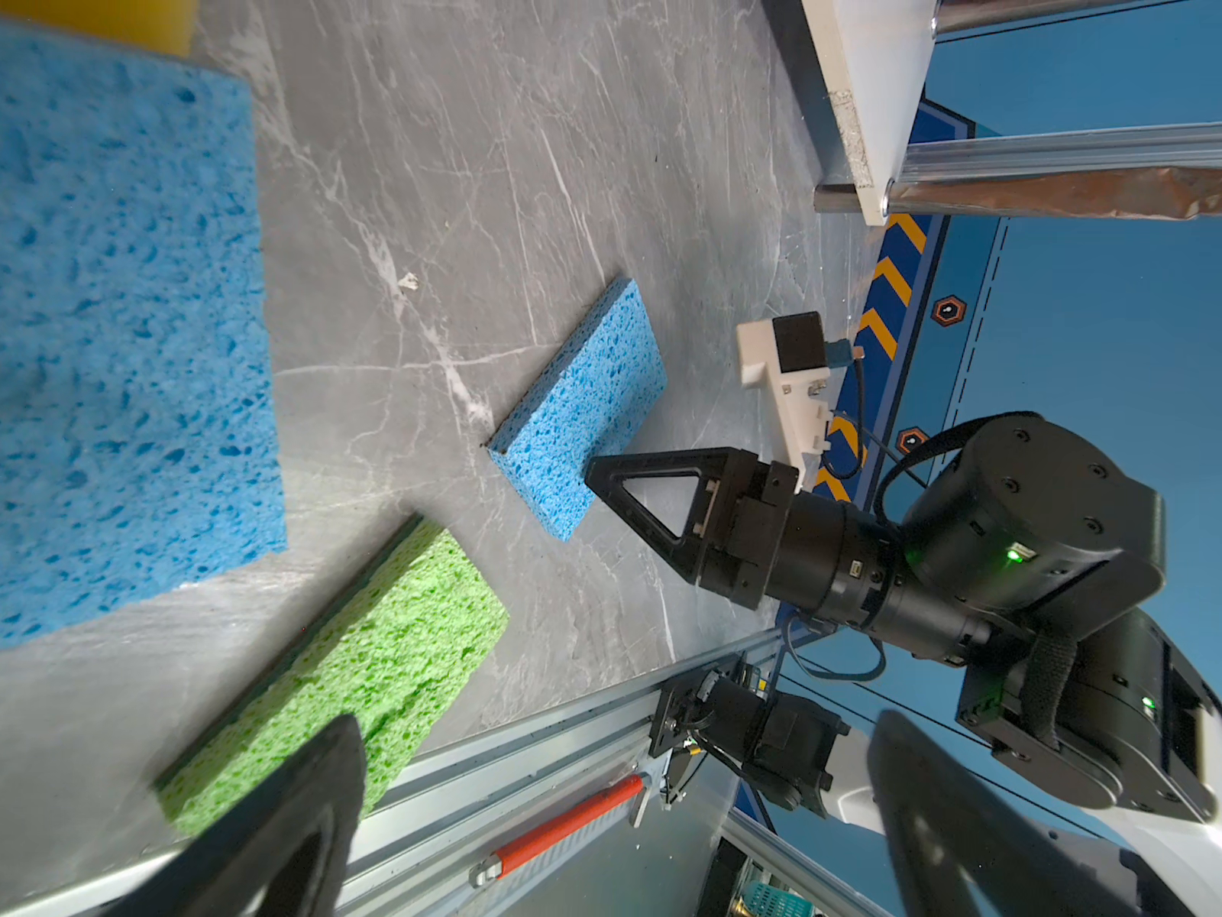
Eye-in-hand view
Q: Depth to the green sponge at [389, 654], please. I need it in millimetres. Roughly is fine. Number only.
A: 205
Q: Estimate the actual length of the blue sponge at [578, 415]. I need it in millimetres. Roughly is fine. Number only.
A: 122
